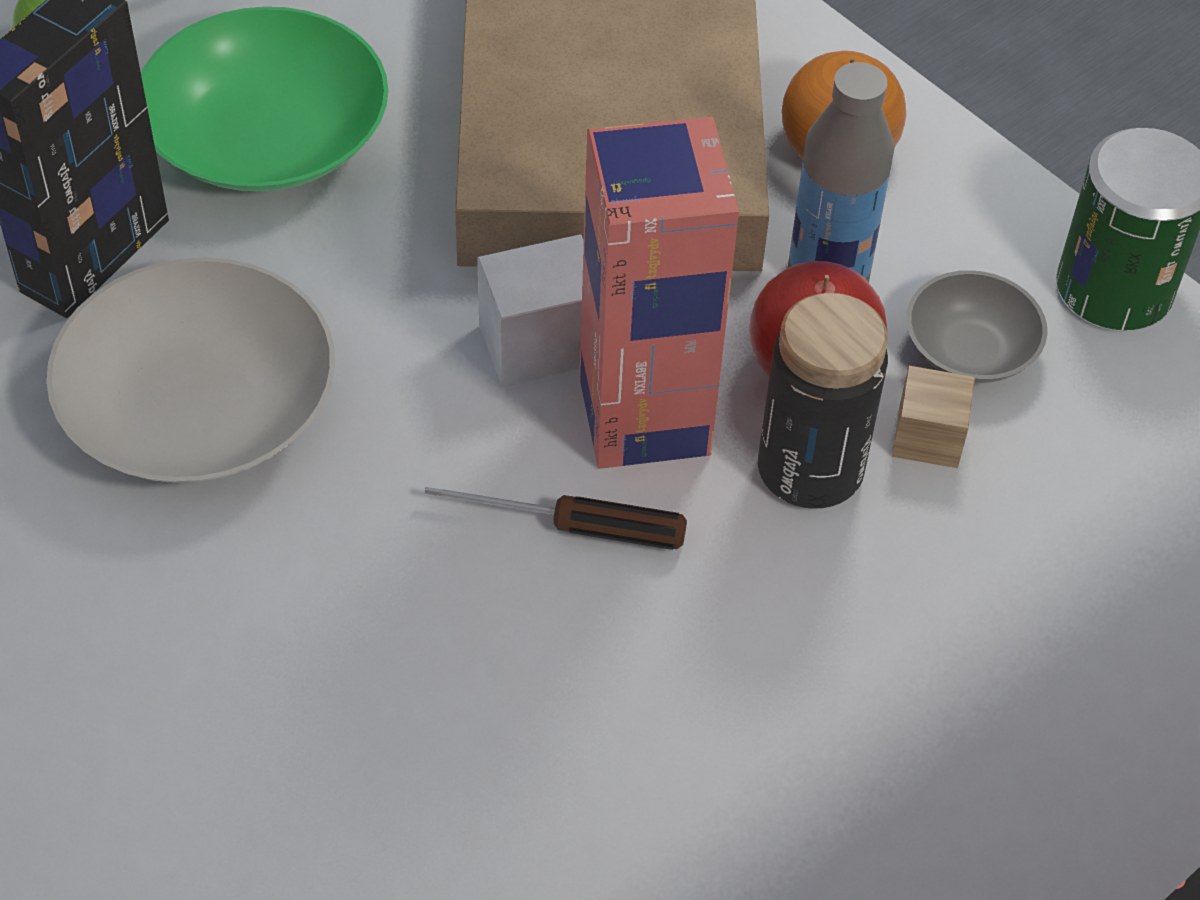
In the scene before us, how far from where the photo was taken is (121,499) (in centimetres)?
127.6

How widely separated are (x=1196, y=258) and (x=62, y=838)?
1546 mm

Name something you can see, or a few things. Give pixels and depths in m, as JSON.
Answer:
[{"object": "bottle", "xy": [845, 174], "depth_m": 1.285}]

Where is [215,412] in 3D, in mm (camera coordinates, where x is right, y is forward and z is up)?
(-228, 1311, 22)

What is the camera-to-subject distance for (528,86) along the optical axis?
1411 millimetres

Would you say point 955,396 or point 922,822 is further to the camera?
point 955,396

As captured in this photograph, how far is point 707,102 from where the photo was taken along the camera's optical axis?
1.41 metres

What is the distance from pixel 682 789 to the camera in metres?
1.18

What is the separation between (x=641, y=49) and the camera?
1.43 metres

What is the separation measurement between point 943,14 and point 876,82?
1341 millimetres

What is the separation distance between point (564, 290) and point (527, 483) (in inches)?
4.53

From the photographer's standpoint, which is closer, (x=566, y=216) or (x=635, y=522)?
(x=635, y=522)

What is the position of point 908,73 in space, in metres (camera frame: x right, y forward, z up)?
(0.209, 1.502, 0.256)

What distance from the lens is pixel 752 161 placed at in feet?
4.52

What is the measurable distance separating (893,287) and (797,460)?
19.3 cm

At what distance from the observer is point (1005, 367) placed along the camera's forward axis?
52.93 inches

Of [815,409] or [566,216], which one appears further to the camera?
[566,216]

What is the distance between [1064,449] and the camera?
1316mm
